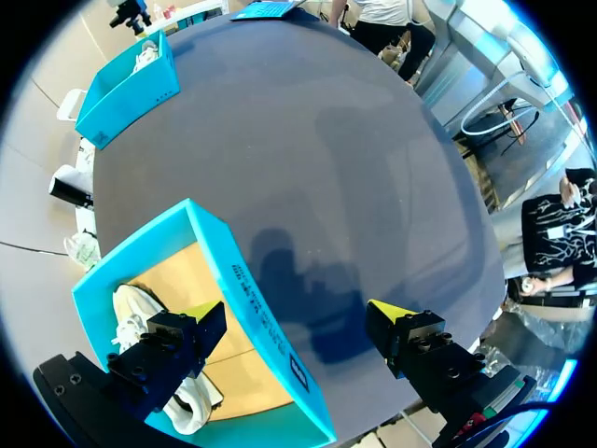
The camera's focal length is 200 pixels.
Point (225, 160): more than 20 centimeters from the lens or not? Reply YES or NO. YES
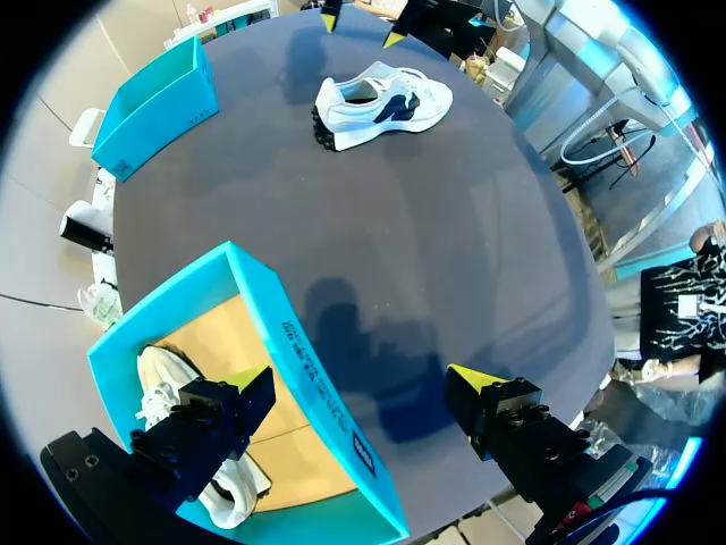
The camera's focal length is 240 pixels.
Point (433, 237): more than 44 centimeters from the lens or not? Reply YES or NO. NO
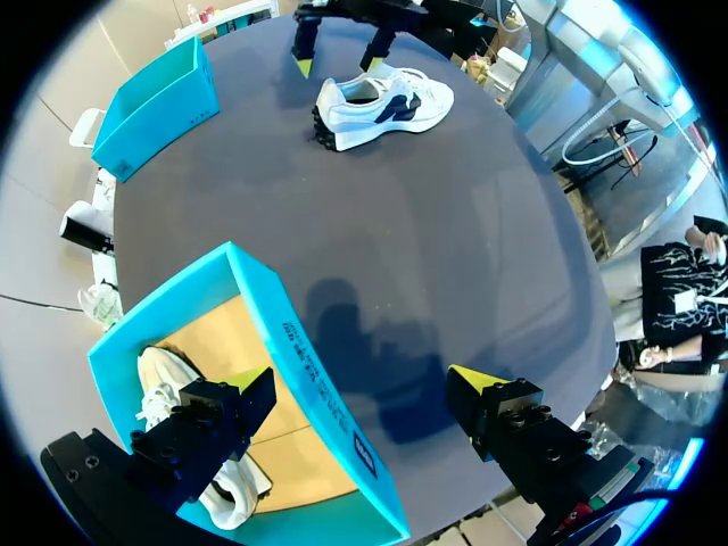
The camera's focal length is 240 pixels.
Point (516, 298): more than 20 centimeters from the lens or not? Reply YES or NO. YES
